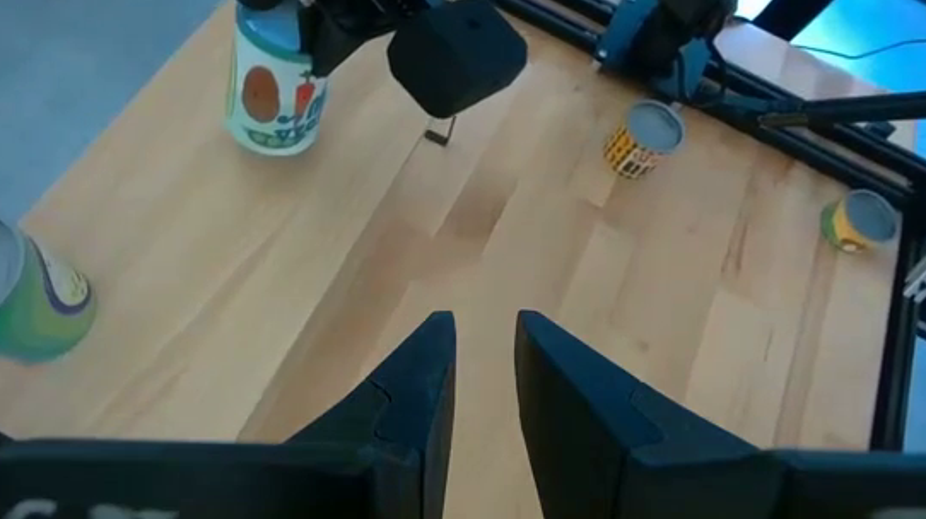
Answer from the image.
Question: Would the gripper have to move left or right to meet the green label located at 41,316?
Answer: left

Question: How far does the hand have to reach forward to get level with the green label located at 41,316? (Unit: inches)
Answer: 6.2 inches

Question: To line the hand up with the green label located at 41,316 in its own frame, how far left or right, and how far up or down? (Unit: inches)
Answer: 8.4 inches to the left; 3.2 inches down

